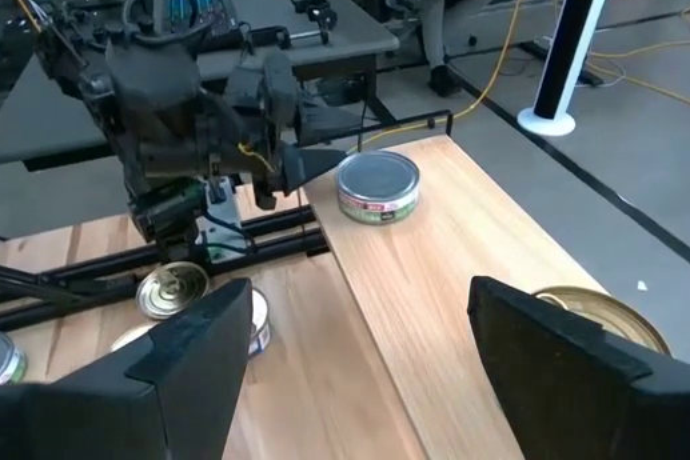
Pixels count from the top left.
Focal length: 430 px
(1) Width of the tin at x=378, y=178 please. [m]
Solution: I'd estimate 0.080 metres.
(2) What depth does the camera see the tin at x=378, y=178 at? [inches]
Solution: It's 17.5 inches away.
